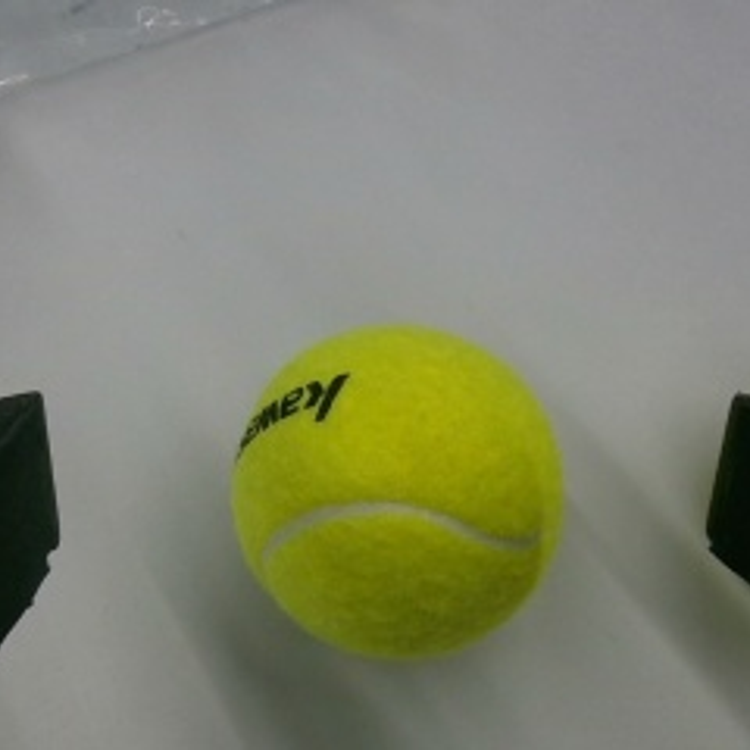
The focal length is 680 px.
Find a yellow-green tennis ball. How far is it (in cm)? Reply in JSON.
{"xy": [401, 482], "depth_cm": 10.8}
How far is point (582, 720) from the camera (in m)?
0.152
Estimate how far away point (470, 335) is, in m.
0.201
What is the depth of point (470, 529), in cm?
10.9
